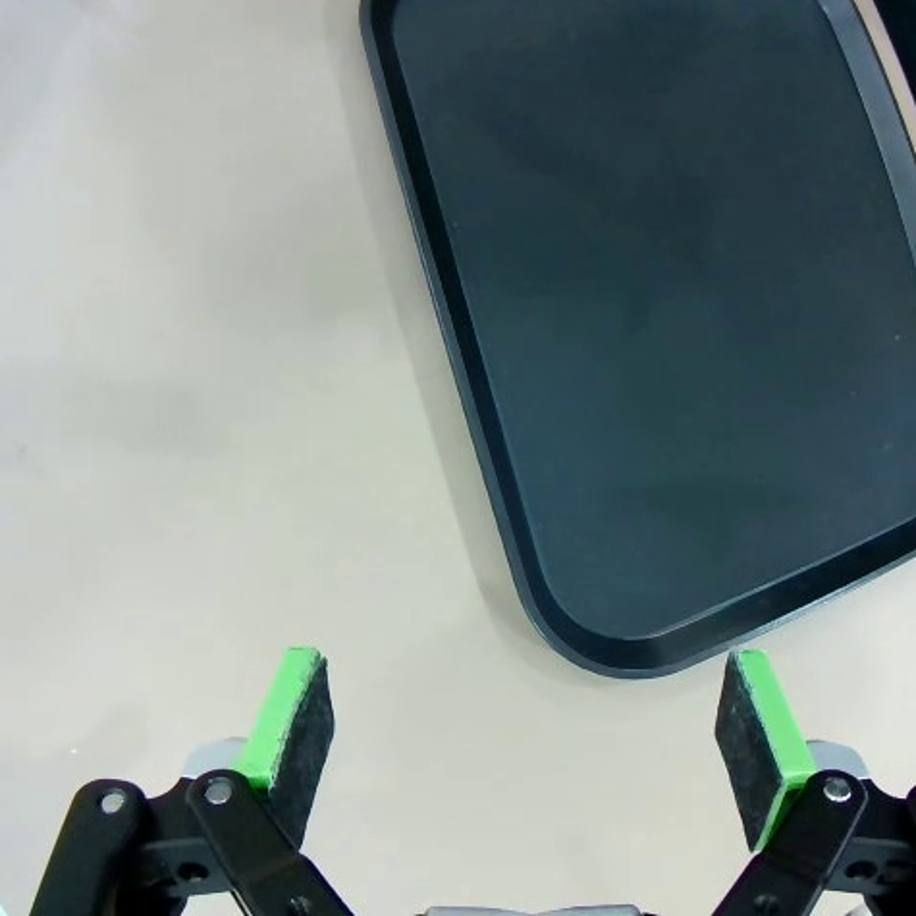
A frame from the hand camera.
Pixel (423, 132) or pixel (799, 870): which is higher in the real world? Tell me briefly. The one that's higher is pixel (799, 870).
